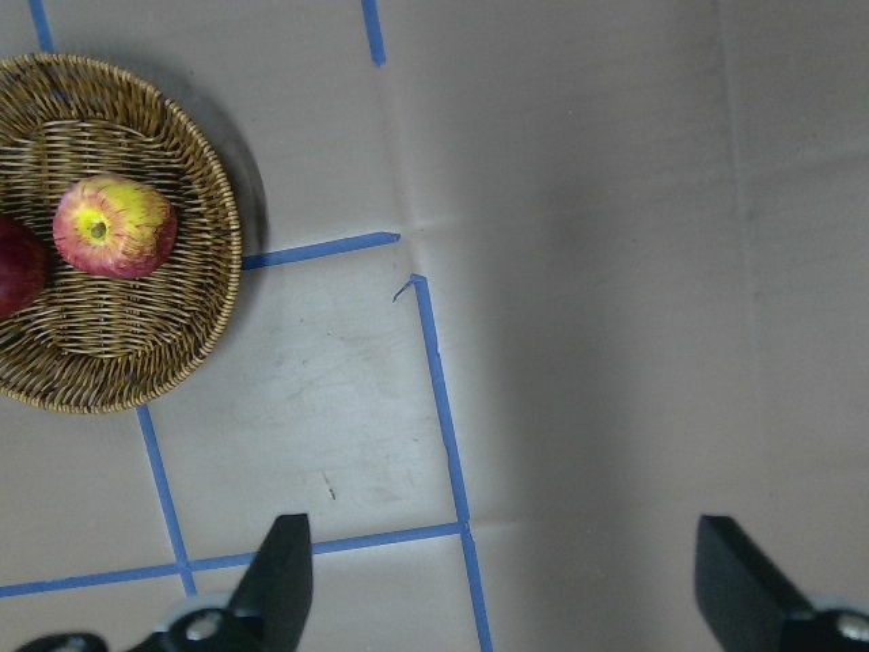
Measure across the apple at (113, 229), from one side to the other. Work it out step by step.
Real size ≈ 6.6 cm
Edges: (101, 274), (128, 180)
Size in pixels = √((128 - 101)² + (274 - 180)²) = 98 px
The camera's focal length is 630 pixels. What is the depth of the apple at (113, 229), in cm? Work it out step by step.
Distance from the camera = focal length × real size / size in pixels = 630 × 6.6 / 98 = 42.4 cm
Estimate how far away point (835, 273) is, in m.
0.461
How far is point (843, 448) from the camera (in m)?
0.482
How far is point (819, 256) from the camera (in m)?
0.460
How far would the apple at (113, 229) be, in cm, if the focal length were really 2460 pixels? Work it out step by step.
Distance from the camera = focal length × real size / size in pixels = 2460 × 6.6 / 98 = 165.7 cm
